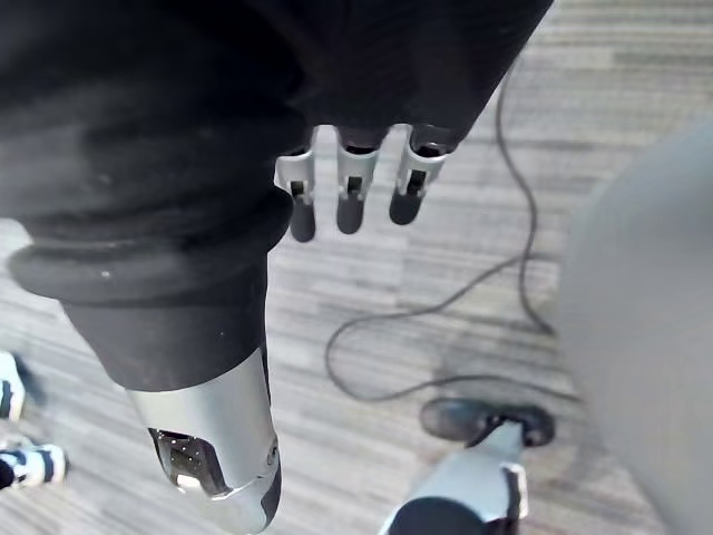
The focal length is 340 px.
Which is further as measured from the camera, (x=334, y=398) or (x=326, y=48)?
(x=334, y=398)

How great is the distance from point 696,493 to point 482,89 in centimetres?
18.5

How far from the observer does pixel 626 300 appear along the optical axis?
160 mm

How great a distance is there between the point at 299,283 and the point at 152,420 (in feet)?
1.83

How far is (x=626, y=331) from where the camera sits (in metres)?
0.16

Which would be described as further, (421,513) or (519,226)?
(519,226)

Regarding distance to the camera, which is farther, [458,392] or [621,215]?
[458,392]

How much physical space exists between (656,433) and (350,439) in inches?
20.43

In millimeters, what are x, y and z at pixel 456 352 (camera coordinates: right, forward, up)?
(172, 541, -116)

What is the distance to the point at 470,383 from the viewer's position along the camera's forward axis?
1.750ft

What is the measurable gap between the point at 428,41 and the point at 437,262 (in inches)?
19.61

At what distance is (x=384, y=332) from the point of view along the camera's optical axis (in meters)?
0.58

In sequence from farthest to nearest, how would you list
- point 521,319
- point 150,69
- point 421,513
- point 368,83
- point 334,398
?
point 334,398 > point 521,319 > point 421,513 > point 368,83 > point 150,69

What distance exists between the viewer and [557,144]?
1.613ft

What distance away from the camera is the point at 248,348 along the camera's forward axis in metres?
0.08

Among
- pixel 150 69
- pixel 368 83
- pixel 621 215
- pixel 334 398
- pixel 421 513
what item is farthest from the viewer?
pixel 334 398

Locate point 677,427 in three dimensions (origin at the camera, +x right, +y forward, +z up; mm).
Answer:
(142, 143, -64)

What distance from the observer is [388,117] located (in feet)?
0.29

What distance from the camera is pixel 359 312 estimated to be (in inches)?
23.44

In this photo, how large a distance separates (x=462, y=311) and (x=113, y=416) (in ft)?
2.65

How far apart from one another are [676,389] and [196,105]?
0.20 meters

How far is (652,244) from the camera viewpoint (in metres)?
0.15

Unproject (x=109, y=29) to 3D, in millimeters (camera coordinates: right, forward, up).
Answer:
(-29, 40, 30)
